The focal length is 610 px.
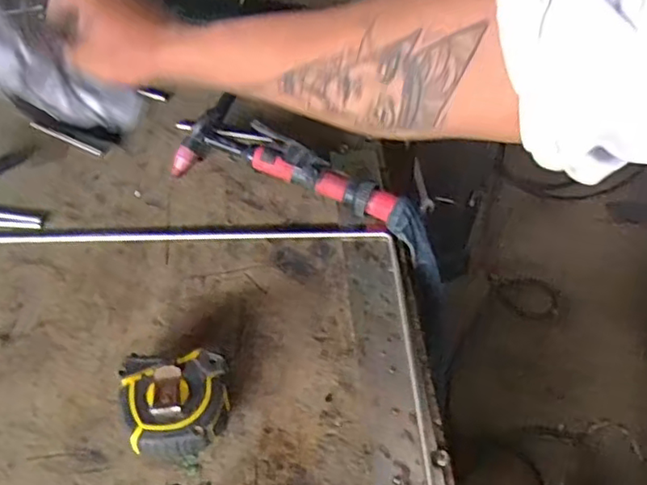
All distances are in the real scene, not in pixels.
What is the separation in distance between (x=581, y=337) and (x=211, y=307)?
1119 mm

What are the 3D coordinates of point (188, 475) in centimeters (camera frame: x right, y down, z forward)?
(-8.8, 15.2, 39.3)

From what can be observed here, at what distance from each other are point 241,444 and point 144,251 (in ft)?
0.626

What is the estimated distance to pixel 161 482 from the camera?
389 mm

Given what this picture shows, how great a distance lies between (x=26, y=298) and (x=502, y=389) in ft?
3.248

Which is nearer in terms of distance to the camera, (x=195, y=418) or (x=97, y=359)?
(x=195, y=418)

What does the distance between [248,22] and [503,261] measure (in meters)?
1.176

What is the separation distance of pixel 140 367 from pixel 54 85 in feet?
0.839

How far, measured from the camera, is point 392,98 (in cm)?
33.2

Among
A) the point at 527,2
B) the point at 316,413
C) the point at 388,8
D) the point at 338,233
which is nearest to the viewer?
the point at 527,2

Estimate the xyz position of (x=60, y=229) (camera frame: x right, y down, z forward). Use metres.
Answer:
(-0.230, -0.011, 0.523)

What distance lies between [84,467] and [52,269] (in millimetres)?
177

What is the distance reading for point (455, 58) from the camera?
12.08 inches

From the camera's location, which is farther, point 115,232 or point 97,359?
point 115,232

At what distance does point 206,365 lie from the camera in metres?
0.407

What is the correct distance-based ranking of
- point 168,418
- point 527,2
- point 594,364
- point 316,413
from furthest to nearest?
point 594,364 > point 316,413 > point 168,418 > point 527,2

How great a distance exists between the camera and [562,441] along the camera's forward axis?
1185mm

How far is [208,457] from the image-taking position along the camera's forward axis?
1.318 ft

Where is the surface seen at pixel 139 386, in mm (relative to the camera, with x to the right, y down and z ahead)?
(-123, 96, 400)

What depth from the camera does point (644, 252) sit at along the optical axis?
1429 mm

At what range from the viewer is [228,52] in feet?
1.258

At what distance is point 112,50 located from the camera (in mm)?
426

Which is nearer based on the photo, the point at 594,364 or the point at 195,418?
the point at 195,418
